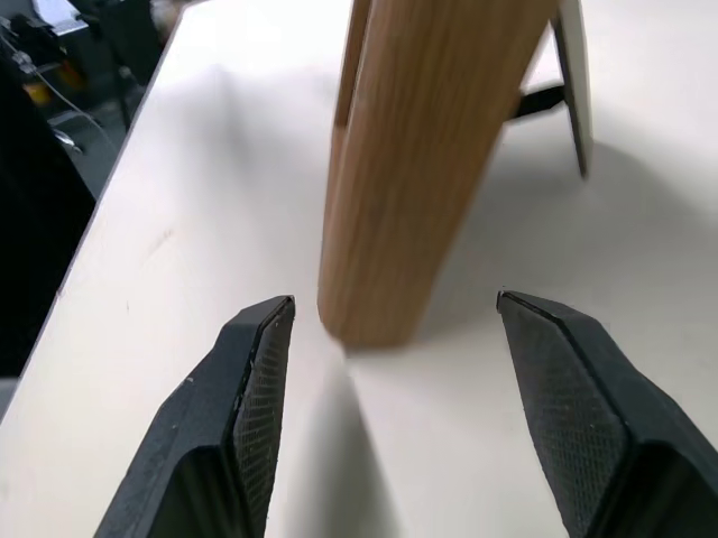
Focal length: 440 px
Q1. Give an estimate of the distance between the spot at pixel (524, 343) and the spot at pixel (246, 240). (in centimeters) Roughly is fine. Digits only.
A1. 12

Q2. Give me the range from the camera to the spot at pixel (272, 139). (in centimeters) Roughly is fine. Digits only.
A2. 24

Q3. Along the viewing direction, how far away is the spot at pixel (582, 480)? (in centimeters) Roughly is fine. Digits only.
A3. 7

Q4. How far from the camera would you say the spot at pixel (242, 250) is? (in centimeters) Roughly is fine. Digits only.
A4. 18

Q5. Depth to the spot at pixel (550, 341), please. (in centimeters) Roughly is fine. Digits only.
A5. 8

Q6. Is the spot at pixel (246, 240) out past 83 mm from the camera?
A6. yes

